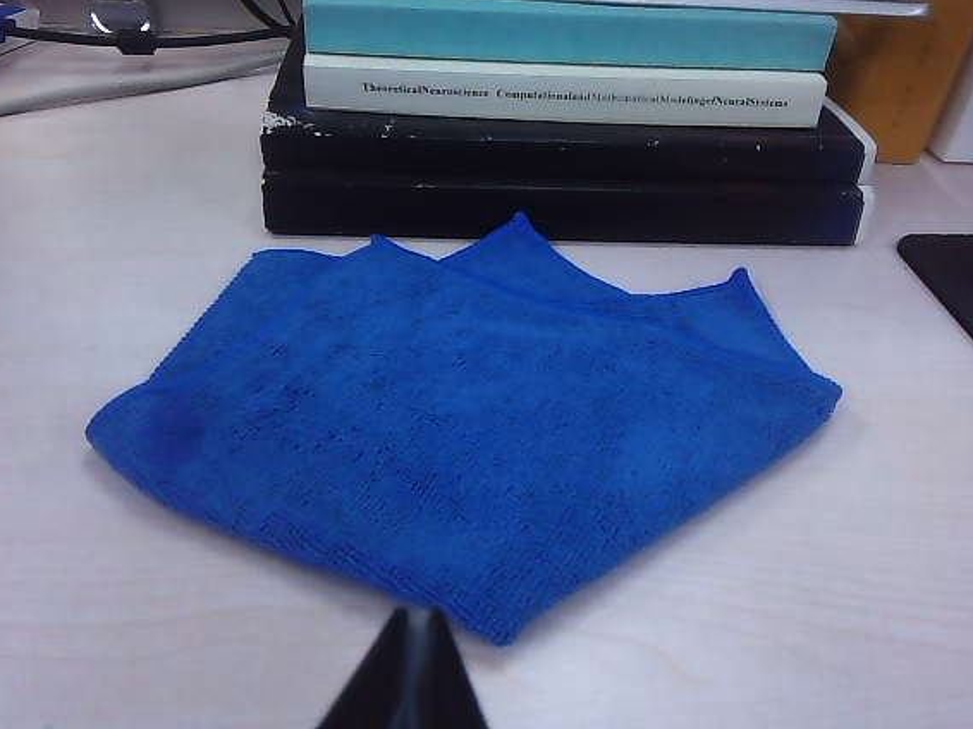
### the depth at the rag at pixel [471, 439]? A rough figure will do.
approx. 27 centimeters

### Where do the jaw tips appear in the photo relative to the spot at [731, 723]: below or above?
above

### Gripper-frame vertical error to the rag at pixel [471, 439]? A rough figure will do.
down by 10 centimeters

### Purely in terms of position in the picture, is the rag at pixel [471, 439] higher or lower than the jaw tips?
higher

